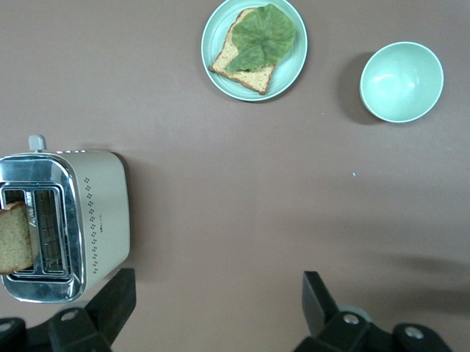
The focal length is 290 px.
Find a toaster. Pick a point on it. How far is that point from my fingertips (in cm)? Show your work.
Where the fingertips would meet: at (219, 286), depth ≈ 16.4 cm
Toaster: at (72, 191), depth ≈ 44.7 cm
Forward = object depth − fingertip depth = 44.7 − 16.4 = 28.3 cm
Right of the fingertips ≈ -25.1 cm
Down from the fingertips ≈ -4.3 cm
Straight-line distance = √(forward² + right² + down²) = √(28.3² + (-25.1)² + (-4.3)²) = 38.1 cm
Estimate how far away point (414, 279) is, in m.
0.570
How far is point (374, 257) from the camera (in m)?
0.575
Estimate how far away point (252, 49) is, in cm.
52.7
